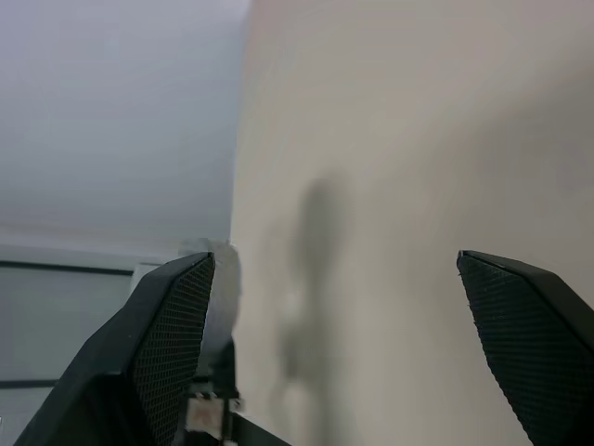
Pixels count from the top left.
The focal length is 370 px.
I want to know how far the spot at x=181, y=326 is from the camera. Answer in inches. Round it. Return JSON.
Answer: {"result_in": 3}
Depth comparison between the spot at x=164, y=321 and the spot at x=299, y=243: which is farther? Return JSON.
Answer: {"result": "spot at x=299, y=243"}
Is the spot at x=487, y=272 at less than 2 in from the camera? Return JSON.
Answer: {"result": false}
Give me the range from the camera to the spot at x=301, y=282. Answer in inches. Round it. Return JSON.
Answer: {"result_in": 14}
